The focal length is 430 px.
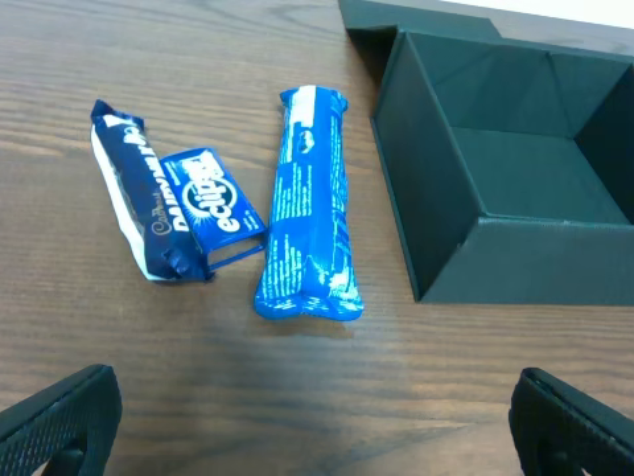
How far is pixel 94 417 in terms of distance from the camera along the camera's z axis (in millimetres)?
86

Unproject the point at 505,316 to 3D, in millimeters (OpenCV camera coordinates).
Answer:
(116, 48, 264)

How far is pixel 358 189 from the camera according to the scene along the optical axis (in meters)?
0.312

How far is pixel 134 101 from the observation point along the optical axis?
1.083 ft

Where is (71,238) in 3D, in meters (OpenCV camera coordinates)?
(-0.142, 0.000, 0.245)

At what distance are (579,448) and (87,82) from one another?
0.382 metres

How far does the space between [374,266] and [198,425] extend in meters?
0.136

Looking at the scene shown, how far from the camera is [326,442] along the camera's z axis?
0.662 feet

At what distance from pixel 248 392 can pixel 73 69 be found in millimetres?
300

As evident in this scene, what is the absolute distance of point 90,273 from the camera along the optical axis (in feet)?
0.769

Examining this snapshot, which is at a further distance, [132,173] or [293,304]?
[132,173]

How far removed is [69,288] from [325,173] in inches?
6.07

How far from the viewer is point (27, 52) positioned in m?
0.346

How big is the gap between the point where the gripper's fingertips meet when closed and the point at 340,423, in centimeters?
12.7

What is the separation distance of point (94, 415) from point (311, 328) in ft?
0.517

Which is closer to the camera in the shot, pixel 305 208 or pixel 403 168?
pixel 305 208

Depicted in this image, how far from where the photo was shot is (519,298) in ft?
0.871

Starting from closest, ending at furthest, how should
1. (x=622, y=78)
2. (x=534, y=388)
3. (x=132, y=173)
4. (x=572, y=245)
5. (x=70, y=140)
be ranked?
(x=534, y=388)
(x=572, y=245)
(x=132, y=173)
(x=70, y=140)
(x=622, y=78)

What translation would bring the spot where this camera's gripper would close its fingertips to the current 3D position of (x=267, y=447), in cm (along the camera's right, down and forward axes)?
(-2.1, 6.2, 10.1)

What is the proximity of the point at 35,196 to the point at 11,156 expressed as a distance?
41mm

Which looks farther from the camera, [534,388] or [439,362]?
[439,362]

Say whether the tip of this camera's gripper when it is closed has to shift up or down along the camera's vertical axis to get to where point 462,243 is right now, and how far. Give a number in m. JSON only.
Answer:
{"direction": "up", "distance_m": 0.031}

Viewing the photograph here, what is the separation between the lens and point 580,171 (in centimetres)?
37.0

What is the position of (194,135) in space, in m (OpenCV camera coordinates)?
(-0.091, -0.076, 0.318)

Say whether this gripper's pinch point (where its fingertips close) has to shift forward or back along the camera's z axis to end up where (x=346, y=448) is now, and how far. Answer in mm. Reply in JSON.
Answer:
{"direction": "forward", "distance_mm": 106}

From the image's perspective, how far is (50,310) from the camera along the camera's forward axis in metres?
0.217

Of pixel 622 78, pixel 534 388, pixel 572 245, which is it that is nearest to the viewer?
pixel 534 388
